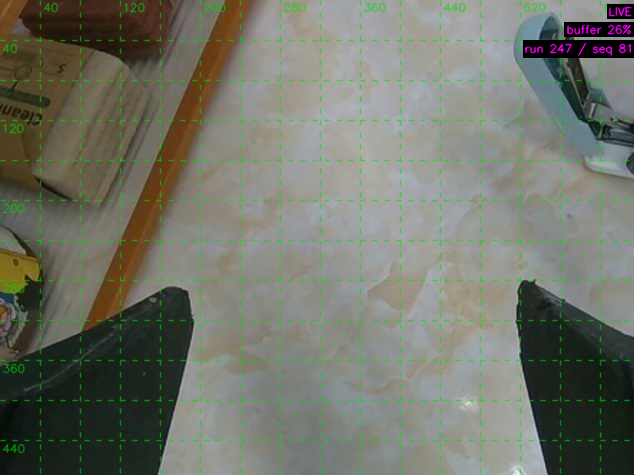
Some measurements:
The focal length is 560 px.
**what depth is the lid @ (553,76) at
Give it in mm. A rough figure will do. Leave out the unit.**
286

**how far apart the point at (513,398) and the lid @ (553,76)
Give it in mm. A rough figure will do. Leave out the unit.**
185

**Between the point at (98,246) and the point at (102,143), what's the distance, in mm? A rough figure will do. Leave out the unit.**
77

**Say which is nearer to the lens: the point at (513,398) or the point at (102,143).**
point at (513,398)

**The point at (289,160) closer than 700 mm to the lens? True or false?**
true

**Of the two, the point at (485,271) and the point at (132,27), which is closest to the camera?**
point at (485,271)

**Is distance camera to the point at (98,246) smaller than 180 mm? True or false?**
false

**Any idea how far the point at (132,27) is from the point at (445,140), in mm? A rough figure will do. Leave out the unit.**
247

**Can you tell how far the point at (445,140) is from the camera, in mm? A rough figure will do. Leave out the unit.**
389

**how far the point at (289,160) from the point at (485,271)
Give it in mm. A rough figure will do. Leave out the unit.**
161

